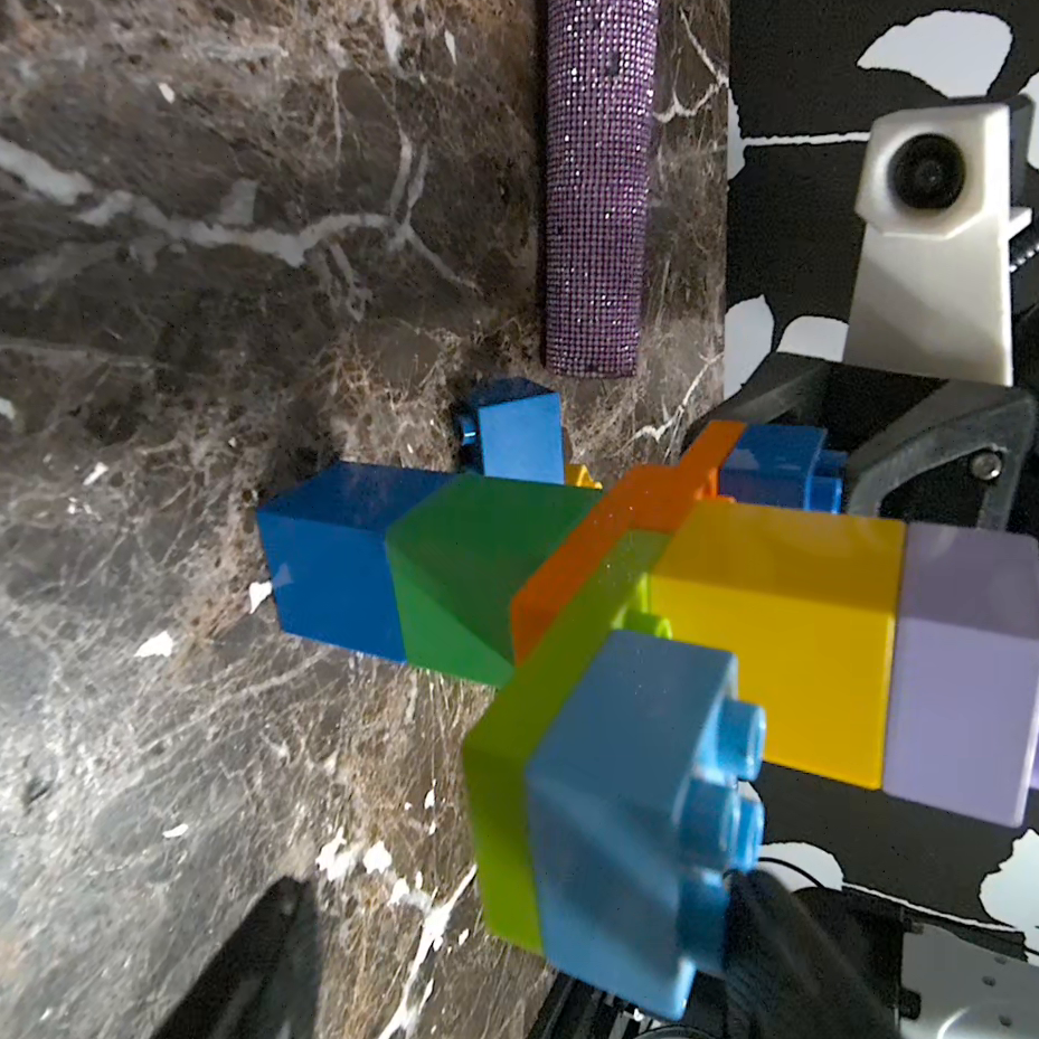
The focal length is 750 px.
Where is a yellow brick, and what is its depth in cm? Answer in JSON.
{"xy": [770, 584], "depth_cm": 12.2}
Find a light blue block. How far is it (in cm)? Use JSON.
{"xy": [643, 821], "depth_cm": 8.6}
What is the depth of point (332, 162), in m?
0.192
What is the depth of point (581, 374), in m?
0.289
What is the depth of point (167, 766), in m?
0.162
